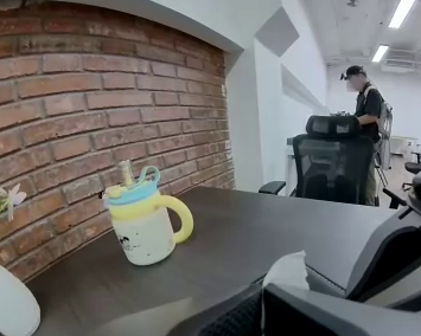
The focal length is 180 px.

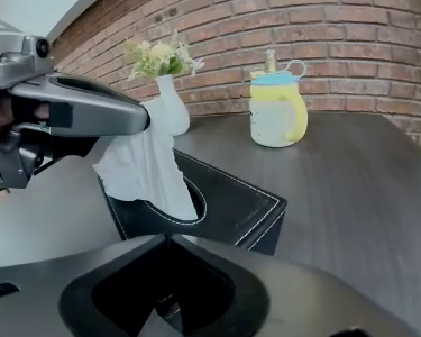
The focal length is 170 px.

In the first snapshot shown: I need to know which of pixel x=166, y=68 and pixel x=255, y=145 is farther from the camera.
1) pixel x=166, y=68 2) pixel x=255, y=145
2
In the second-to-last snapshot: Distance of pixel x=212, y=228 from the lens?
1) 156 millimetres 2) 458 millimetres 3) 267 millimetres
2
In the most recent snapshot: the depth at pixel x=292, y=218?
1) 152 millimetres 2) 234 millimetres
2
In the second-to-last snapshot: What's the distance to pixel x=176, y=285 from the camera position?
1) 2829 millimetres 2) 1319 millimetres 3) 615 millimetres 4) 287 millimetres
4
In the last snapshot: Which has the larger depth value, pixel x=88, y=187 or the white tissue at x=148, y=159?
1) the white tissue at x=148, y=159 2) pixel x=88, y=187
2
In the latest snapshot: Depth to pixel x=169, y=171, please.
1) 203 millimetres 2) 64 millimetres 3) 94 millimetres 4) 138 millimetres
4
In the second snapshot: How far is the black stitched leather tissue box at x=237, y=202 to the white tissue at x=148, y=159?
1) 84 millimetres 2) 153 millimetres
1
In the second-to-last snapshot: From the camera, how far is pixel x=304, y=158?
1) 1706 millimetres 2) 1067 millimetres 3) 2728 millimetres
2
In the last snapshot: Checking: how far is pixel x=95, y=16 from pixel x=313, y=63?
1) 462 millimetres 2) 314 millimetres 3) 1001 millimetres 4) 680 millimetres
3
